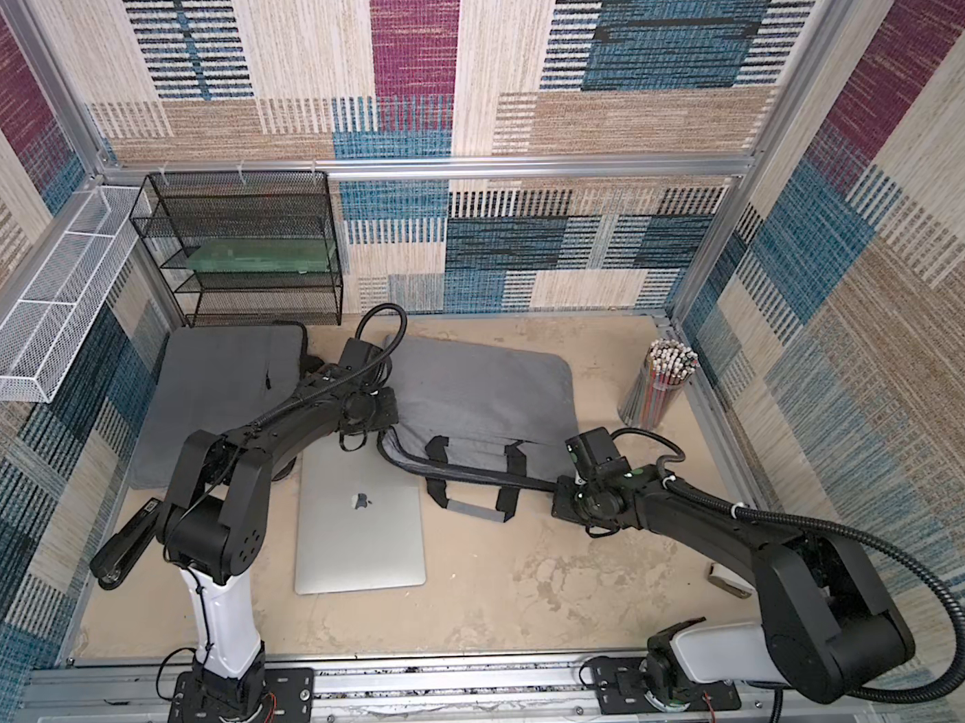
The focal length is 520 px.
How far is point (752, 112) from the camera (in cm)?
90.7
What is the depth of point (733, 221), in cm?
104.5
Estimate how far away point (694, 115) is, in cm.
90.9
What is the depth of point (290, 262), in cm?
95.0
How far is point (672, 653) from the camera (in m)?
0.66
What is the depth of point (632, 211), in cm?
107.0
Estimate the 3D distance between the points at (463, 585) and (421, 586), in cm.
7.0
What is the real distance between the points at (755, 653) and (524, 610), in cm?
36.3
